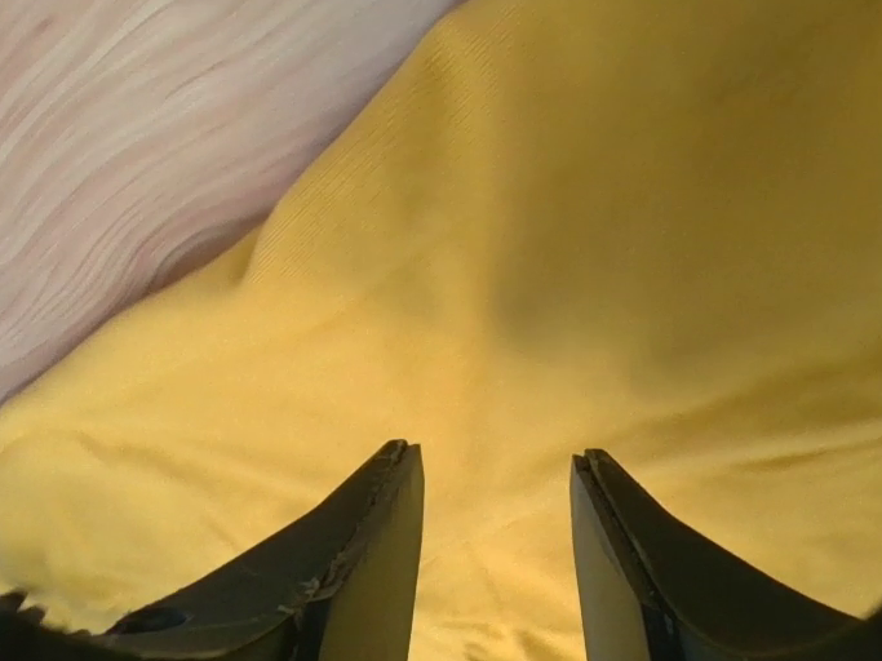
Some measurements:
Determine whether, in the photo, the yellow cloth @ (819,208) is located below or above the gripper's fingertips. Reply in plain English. In the photo, the yellow cloth @ (819,208) is above the gripper's fingertips.
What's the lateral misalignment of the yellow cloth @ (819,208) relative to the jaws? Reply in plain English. Measured left/right from the fingertips, the yellow cloth @ (819,208) sits 0.05 m to the right.
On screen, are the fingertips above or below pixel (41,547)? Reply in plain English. In the image, the fingertips are above pixel (41,547).
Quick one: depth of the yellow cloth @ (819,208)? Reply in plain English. The distance between the lens and the yellow cloth @ (819,208) is 0.12 m.
